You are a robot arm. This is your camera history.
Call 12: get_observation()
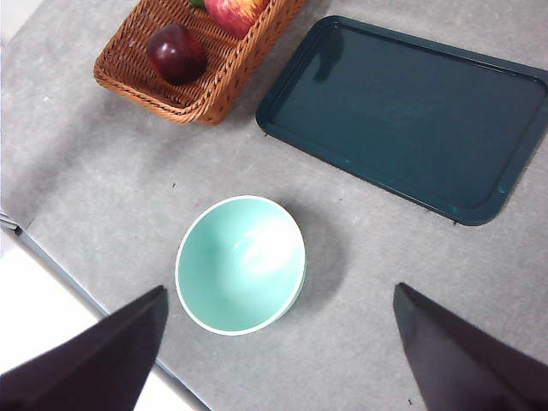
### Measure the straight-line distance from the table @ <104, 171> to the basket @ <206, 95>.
18.9 centimeters

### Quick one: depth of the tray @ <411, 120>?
38.1 centimeters

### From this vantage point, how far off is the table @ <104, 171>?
49.3 centimeters

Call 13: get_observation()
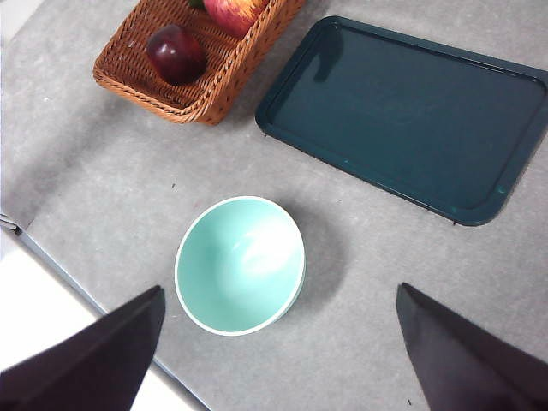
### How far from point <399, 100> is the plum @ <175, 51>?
25.7 centimeters

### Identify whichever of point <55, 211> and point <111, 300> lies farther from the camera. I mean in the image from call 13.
point <55, 211>

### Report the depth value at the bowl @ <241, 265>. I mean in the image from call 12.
38.7 centimeters

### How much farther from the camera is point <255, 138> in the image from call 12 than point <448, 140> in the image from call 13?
7.6 centimeters

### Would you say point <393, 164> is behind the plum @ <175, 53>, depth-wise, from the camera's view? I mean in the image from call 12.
nope

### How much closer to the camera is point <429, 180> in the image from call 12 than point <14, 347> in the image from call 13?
8.5 centimeters

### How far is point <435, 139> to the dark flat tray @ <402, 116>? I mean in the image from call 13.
4.1 centimeters

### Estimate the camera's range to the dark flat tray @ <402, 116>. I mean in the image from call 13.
38.6 centimeters

